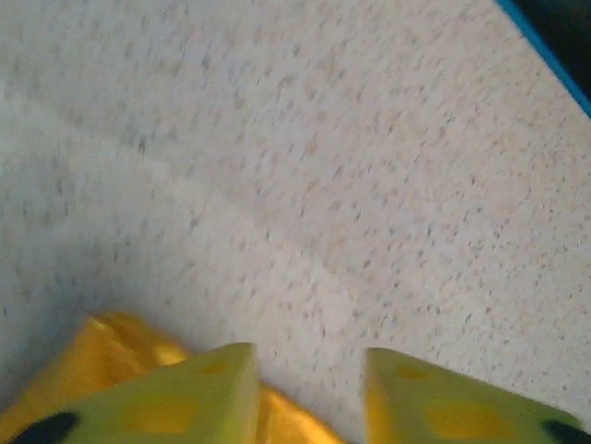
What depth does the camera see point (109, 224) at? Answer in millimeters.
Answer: 171 millimeters
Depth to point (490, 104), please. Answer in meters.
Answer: 0.27 meters
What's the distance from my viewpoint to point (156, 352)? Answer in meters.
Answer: 0.18 meters
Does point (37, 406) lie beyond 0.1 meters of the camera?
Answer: Yes
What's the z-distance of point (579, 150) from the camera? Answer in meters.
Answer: 0.32 meters
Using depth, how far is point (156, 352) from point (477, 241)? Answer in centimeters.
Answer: 19 centimeters
